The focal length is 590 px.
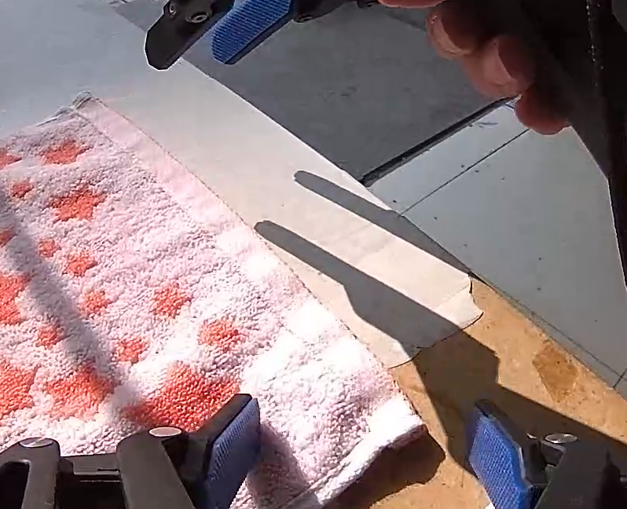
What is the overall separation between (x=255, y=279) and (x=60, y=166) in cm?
12.4

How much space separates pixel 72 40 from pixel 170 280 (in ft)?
0.852

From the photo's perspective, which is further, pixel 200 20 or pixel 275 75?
pixel 275 75

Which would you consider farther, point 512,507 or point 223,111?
point 223,111

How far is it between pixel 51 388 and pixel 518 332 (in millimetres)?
160

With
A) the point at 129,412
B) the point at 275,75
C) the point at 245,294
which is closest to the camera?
the point at 129,412

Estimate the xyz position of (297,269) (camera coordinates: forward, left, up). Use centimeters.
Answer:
(21.6, 0.6, -0.5)

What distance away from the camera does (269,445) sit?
16.5 cm

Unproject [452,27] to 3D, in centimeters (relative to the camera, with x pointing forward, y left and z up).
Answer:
(14.0, -3.5, 5.9)

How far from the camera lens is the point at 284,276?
0.212 m

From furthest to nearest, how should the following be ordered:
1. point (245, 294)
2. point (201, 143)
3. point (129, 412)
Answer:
1. point (201, 143)
2. point (245, 294)
3. point (129, 412)

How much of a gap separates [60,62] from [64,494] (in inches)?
13.17

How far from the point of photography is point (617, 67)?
0.107 meters

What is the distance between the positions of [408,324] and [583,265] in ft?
3.762

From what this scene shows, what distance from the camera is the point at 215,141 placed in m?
0.273

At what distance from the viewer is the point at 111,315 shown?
20.1 centimetres

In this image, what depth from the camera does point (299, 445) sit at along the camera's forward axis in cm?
16.5

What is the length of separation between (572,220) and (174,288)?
1280 mm

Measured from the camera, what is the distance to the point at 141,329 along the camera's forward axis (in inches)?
7.74

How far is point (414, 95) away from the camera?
176.5 cm

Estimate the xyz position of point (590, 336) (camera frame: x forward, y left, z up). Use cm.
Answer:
(106.5, -54.4, -16.2)

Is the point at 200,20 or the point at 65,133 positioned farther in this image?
the point at 65,133

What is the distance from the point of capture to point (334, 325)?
0.642 feet
